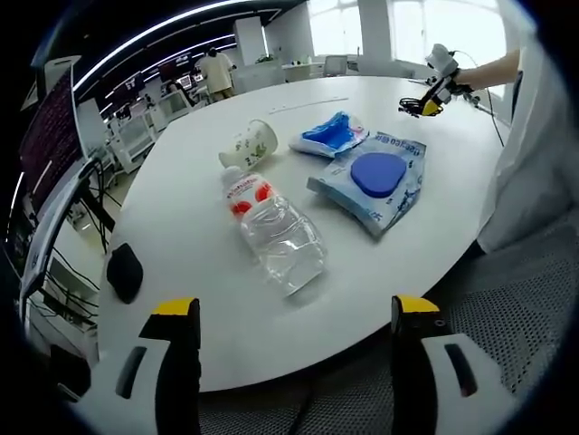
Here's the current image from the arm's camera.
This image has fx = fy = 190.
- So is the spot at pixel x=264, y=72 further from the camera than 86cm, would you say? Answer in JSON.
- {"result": true}
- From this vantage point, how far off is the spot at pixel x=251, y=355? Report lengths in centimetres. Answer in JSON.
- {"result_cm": 13}
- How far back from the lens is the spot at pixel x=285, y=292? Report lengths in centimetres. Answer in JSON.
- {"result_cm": 16}
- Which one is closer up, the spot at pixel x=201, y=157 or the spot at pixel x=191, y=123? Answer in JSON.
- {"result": "spot at pixel x=201, y=157"}
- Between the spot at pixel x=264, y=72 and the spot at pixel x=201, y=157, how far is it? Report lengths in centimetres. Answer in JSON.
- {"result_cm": 151}
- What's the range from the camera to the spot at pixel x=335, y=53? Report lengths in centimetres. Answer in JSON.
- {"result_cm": 287}
